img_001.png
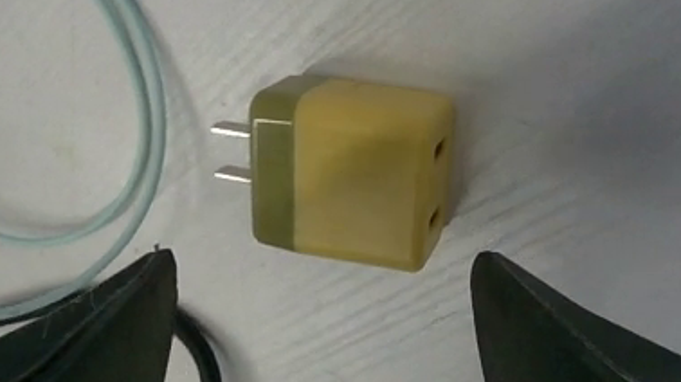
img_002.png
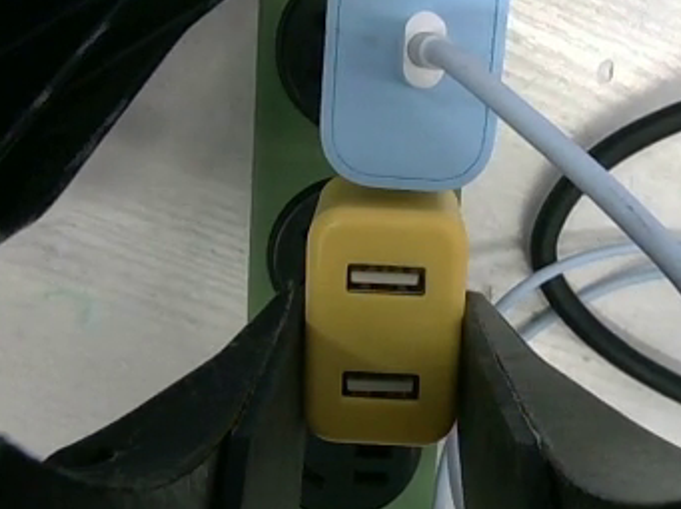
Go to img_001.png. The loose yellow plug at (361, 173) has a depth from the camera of 16 centimeters.
